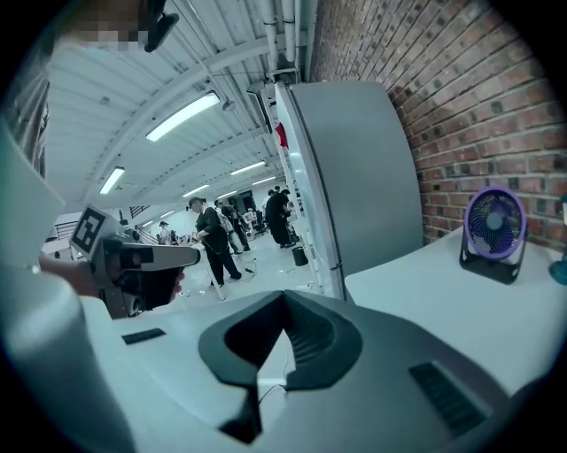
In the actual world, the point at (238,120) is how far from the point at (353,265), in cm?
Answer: 299.7cm.
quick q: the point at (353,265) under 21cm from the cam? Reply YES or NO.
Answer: NO.
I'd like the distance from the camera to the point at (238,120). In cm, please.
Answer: 216.2cm.
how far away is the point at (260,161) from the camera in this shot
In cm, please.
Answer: 345.1cm.
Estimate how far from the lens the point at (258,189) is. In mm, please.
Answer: 3689mm.
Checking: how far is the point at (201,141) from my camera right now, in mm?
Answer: 2342mm.
